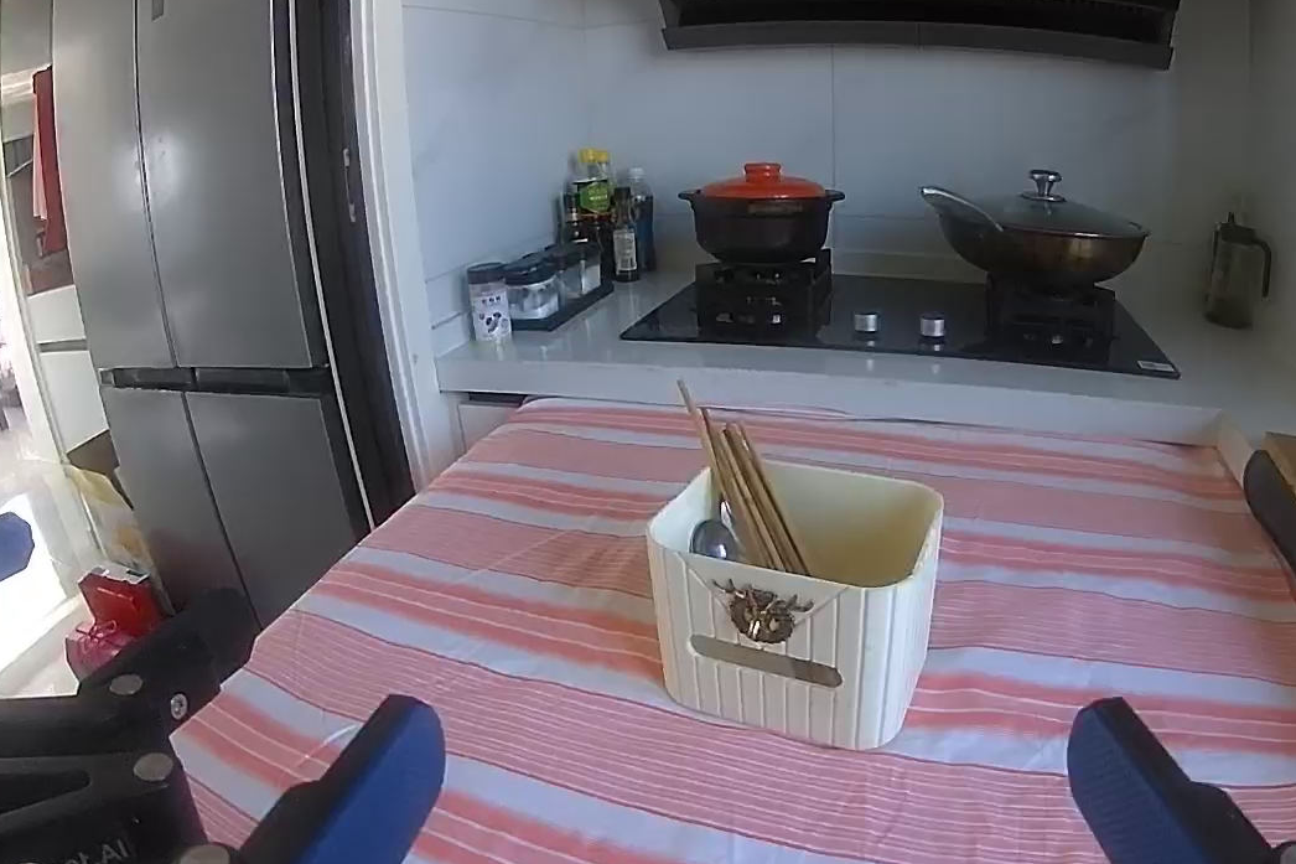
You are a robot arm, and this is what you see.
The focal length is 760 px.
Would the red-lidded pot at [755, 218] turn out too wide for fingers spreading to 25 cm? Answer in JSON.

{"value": false}

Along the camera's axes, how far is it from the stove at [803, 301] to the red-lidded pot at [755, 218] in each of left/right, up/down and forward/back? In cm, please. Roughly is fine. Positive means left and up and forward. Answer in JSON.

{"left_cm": 7, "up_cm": 11, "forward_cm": -4}

